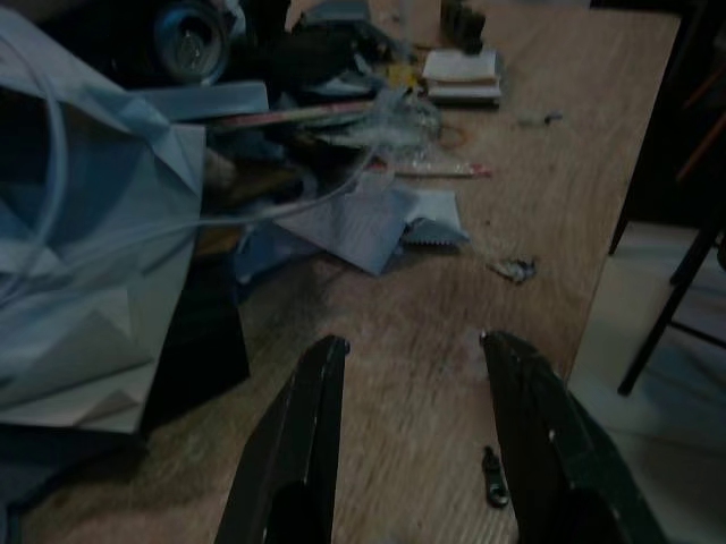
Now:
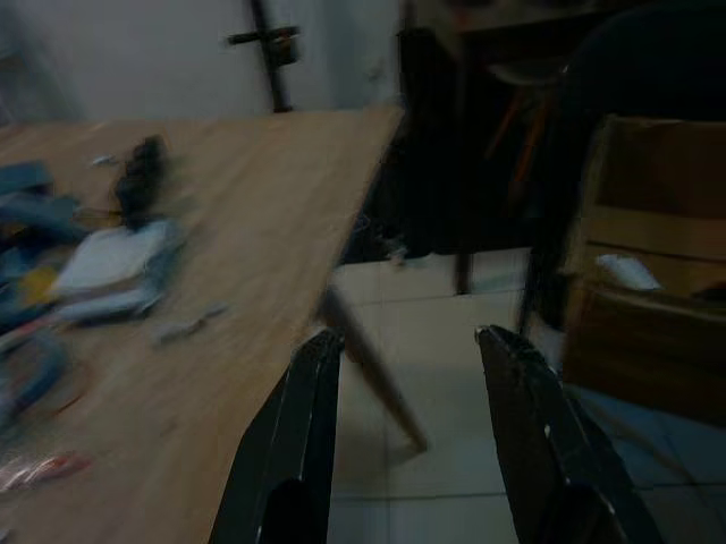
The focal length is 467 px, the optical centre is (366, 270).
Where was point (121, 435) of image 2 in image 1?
[515, 166]
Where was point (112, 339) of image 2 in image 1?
[473, 117]
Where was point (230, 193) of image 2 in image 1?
[527, 51]
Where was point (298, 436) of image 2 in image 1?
on the gripper
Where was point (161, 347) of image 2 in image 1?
[520, 127]
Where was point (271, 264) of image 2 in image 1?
[593, 97]
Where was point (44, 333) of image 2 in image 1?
[413, 105]
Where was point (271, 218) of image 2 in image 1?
[577, 71]
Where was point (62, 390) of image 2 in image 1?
[447, 137]
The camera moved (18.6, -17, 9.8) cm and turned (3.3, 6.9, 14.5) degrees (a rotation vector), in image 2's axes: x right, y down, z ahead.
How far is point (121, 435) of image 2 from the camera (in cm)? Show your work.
Match in image 1: (515, 166)
Lens distortion: small
With the camera's turn undone = (515, 166) rotated by (-3.3, -6.9, -14.5) degrees = (428, 170)
Parallax in x = 428 - 121 = 307 px
Pixels from centre = 428 - 366 = 62 px
Depth = (focal length * move right - pixels from centre * move ahead) / parallax = (467 * 18.6 - 62 * 9.8) / 307 = (8686.2 - 607.6) / 307 = 8078.6 / 307 = 26.3 cm
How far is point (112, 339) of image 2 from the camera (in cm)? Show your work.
Match in image 1: (473, 117)
Lens distortion: small
With the camera's turn undone = (473, 117) rotated by (-3.3, -6.9, -14.5) degrees = (378, 134)
Parallax in x = 378 - 112 = 266 px
Pixels from centre = 378 - 366 = 12 px
Depth = (focal length * move right - pixels from centre * move ahead) / parallax = (467 * 18.6 - 12 * 9.8) / 266 = (8686.2 - 117.6) / 266 = 8568.6 / 266 = 32.2 cm
